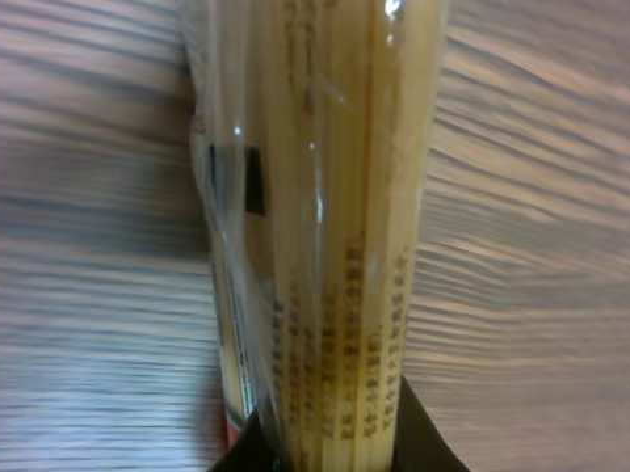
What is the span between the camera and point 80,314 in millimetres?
125

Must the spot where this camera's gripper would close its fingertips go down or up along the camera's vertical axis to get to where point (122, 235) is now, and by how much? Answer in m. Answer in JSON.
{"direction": "up", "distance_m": 0.035}

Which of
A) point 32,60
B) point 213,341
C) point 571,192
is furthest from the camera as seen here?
point 571,192

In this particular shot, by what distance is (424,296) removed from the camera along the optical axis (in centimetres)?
15.2

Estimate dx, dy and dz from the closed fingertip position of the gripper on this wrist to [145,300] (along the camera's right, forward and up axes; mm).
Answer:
(-55, 33, 15)

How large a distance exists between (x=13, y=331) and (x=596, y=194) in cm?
20.3

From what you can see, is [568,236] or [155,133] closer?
[155,133]

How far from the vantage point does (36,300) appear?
0.397 ft

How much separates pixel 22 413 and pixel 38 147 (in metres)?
0.08

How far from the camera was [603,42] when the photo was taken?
0.15 m

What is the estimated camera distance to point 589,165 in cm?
15.8

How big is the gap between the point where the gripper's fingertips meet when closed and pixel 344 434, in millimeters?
42

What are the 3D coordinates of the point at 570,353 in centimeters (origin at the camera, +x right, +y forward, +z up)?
(10.9, 17.5, -5.0)

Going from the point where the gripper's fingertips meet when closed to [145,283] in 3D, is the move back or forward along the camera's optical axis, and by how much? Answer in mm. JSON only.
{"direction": "forward", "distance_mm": 32}

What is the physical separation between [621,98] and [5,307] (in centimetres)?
21.7

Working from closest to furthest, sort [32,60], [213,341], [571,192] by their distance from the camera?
1. [32,60]
2. [213,341]
3. [571,192]

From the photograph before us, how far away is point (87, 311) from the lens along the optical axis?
125 mm

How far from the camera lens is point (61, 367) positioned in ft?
0.41

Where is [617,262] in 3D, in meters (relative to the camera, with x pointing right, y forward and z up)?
(0.128, 0.172, -0.011)

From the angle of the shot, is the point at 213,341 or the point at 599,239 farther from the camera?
the point at 599,239

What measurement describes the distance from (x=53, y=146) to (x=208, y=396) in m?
0.09

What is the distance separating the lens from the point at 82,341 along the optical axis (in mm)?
126

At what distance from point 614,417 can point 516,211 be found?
0.12 metres

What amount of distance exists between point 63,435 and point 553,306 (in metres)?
0.18

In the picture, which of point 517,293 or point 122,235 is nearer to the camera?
point 122,235

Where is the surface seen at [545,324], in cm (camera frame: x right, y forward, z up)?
(9.4, 16.9, -3.6)

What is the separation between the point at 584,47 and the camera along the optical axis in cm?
14.7
